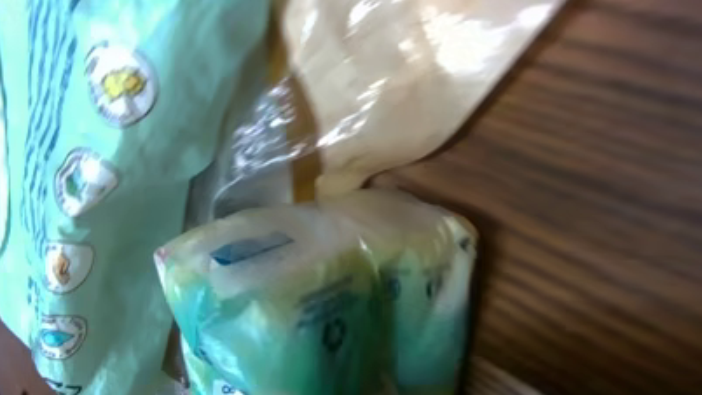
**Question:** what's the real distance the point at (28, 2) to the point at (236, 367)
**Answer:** 7.1 cm

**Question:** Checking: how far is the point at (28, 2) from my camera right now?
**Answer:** Roughly 9.6 cm.

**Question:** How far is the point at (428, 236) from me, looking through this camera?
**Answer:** Around 9.6 cm.

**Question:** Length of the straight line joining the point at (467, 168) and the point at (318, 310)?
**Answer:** ~4.0 cm

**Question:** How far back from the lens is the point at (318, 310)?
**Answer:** It's 8.2 cm away.

